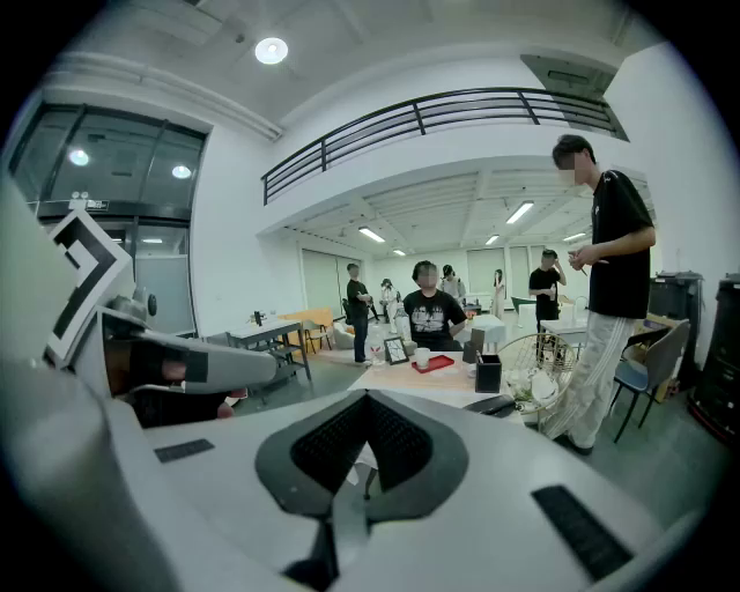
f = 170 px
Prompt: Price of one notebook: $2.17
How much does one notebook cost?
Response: $2.17

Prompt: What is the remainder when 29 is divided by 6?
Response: The remainder is 5.

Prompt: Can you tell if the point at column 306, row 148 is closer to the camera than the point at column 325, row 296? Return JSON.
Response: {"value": true}

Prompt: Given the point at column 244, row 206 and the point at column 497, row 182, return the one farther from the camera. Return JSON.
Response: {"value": "point at column 244, row 206"}

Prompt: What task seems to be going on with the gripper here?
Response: Possibly handling items on a table

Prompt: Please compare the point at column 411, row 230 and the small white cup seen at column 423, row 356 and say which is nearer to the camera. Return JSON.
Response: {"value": "small white cup seen at column 423, row 356"}

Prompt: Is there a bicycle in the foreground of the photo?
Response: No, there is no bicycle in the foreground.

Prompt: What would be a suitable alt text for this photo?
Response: A fisheye view from a gripper shows several people in a bright white room with tables and an upper balcony.

